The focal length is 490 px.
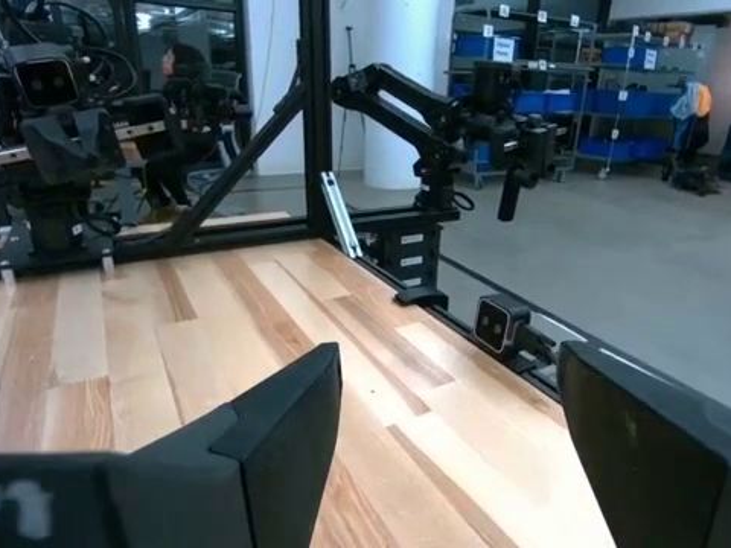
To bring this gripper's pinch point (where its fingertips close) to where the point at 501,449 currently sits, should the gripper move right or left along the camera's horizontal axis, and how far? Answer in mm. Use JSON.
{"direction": "right", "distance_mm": 79}

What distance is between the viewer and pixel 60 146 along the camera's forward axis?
0.456 meters

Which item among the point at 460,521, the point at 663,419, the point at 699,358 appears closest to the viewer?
the point at 663,419

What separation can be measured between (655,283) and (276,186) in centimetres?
234.8

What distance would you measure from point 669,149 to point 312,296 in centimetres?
524.1

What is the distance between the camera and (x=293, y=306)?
576 millimetres

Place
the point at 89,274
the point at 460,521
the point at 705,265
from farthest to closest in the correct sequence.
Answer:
the point at 705,265, the point at 89,274, the point at 460,521

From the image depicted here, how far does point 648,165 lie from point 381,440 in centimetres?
608.9

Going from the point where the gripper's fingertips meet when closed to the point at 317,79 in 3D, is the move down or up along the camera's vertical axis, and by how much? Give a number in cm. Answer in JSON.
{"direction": "up", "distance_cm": 30.2}

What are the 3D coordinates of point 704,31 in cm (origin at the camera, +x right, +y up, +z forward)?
(314.9, 226.4, 429.8)

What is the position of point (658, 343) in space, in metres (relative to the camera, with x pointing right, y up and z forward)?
(1.321, -0.312, 2.100)

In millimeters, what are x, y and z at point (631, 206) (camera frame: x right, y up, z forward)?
(2426, 620, 4292)

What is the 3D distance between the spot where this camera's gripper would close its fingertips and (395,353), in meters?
0.376

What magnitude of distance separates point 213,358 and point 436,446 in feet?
0.752

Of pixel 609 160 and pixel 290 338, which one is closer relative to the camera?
pixel 290 338

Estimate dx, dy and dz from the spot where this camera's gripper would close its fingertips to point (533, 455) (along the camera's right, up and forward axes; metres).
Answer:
(0.101, -0.111, 0.235)

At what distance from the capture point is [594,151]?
4936 mm

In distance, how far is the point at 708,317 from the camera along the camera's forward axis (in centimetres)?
233.3

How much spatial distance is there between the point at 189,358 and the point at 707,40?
18.262 feet

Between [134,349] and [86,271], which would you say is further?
[86,271]

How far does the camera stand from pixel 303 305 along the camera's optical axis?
1.904ft

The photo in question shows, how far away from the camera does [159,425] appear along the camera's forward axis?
1.244ft

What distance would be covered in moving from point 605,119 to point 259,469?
5615 mm

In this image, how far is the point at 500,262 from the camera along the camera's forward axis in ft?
9.913

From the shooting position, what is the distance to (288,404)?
0.075 m

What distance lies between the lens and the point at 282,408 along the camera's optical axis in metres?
0.074

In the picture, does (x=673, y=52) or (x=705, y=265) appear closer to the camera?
(x=705, y=265)
